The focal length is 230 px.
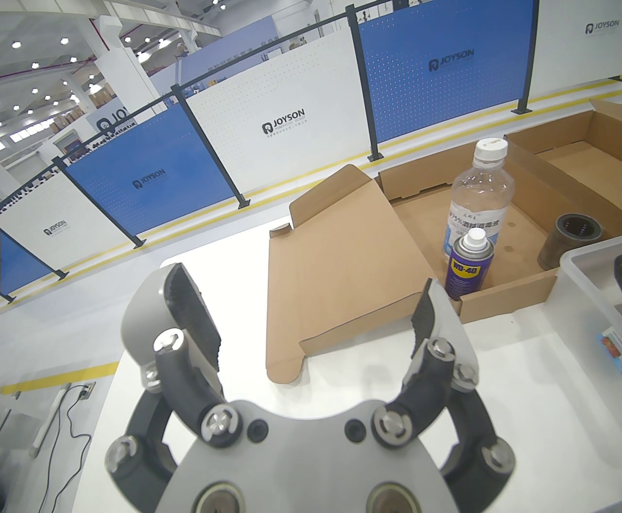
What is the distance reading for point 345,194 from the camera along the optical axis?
493mm

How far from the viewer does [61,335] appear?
2.049m

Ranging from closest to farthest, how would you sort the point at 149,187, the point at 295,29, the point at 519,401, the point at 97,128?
the point at 519,401 < the point at 295,29 < the point at 149,187 < the point at 97,128

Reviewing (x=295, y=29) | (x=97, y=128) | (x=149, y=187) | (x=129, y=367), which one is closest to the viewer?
(x=129, y=367)

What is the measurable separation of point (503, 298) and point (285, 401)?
0.302 metres

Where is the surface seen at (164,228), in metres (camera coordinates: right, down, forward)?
(-1.750, -0.469, 2.843)

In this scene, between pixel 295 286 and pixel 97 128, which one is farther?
pixel 97 128

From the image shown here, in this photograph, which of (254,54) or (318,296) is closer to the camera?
(318,296)

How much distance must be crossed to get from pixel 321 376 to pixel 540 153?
62.8 cm

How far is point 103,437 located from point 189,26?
3.666 m

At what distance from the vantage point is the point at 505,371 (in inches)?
9.99

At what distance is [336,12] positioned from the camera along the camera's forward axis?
1701 millimetres

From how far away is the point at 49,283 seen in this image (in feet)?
9.965

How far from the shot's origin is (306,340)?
292mm

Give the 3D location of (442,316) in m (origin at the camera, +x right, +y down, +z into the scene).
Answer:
(0.057, 0.021, 0.095)

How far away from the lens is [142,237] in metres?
2.880

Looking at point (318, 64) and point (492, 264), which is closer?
point (492, 264)

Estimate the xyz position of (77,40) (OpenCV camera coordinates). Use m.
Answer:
(-2.524, -2.504, 2.221)

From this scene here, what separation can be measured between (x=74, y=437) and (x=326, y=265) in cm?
196.6

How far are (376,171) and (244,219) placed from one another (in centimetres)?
134.5

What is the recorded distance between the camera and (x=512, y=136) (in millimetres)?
425

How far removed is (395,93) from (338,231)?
223.8 cm

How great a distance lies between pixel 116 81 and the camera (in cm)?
241.0
